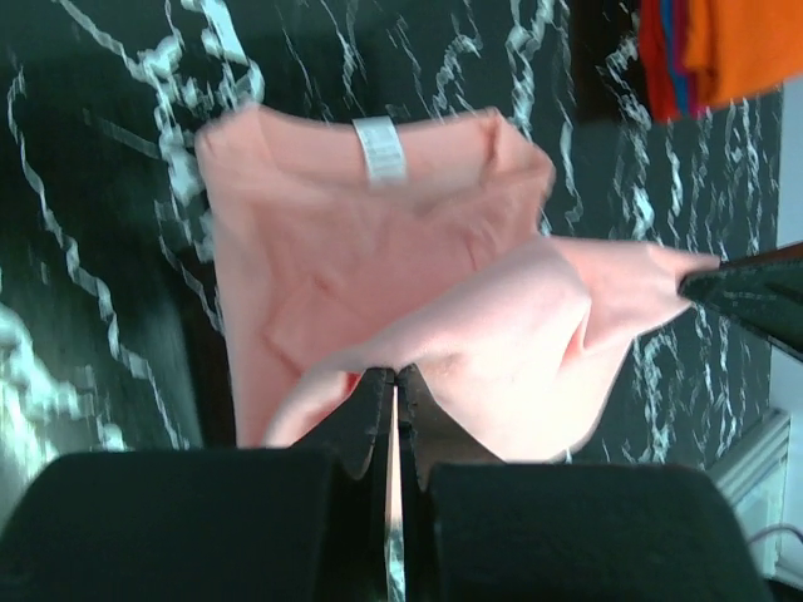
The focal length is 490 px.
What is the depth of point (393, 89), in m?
0.279
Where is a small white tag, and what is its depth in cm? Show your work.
Location: (385, 162)
Edge pixels: (373, 118), (390, 181)
Size in the image = sqrt((390 - 373)^2 + (181 - 118)^2) = 65 px
True size ≈ 3.6 cm
Depth = focal length * true size / size in the image = 490 * 3.6 / 65 = 27.1 cm
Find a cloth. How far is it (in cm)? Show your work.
Location: (346, 276)
Edge pixels: (218, 279), (675, 289)
Size in the image = sqrt((675 - 218)^2 + (289 - 279)^2) = 457 px
True size ≈ 22.9 cm
Depth = focal length * true size / size in the image = 490 * 22.9 / 457 = 24.6 cm
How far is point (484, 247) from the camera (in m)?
0.320
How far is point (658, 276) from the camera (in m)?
0.243
